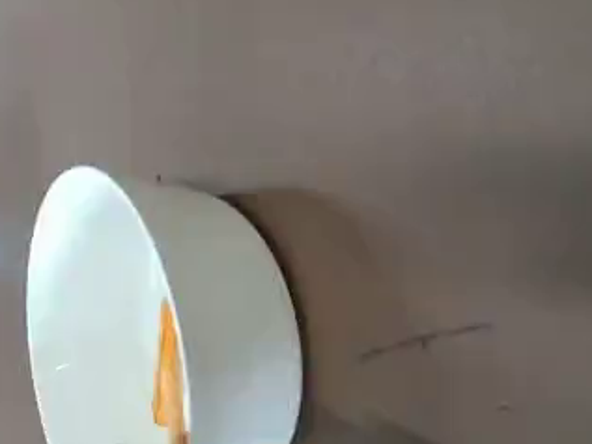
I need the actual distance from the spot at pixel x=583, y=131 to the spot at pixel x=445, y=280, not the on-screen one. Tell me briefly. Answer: approx 4.5 cm
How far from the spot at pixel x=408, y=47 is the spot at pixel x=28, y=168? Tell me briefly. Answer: Around 27.4 cm.
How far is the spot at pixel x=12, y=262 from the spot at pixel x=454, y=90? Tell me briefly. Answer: About 33.5 cm, straight-line.
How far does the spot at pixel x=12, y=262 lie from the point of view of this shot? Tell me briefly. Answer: Maybe 42.1 cm.
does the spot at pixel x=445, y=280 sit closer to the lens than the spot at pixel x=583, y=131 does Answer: no
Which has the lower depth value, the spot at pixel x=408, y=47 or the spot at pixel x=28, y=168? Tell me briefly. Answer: The closer one is the spot at pixel x=408, y=47.
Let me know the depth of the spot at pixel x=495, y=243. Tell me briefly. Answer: 15.6 cm.
